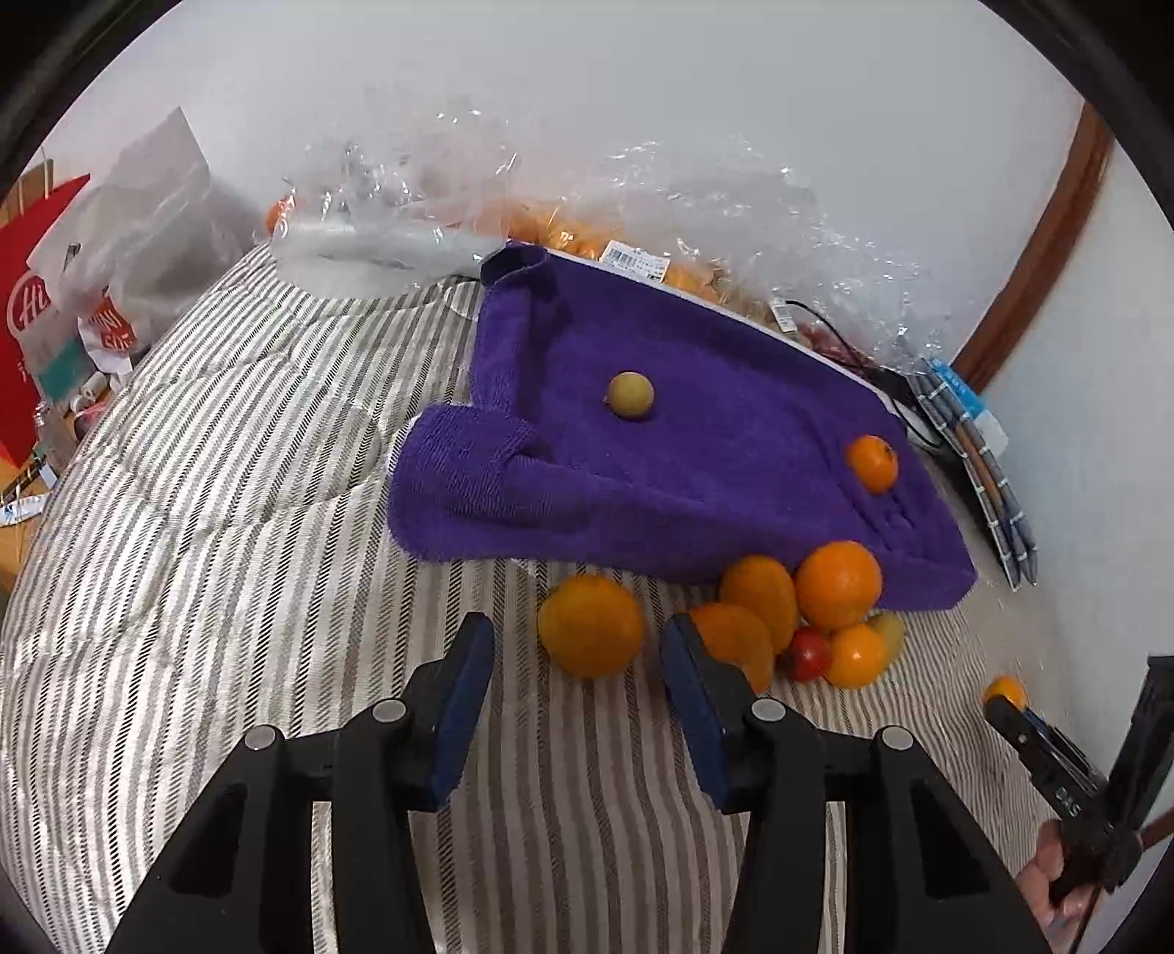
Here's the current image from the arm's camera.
<question>Tell me if the large orange is wider than 0.7 in.</question>
<answer>Yep</answer>
<question>Give me the width of the small yellow-green fruit at pixel (629, 395), please. [inches] Digits only.</question>
<answer>1.0</answer>
<question>The large orange is how far from the camera in inches? Digits only.</question>
<answer>5.2</answer>
<question>Please compute the straight-line distance between the small red fruit at pixel (808, 654) and the mandarin at pixel (872, 463). [inches] Digits only.</question>
<answer>6.8</answer>
<question>How far off is the large orange at pixel (591, 624) from the small yellow-green fruit at pixel (629, 395) in inches? Digits only.</question>
<answer>5.2</answer>
<question>Range to the small yellow-green fruit at pixel (629, 395) in inches? Digits only.</question>
<answer>8.8</answer>
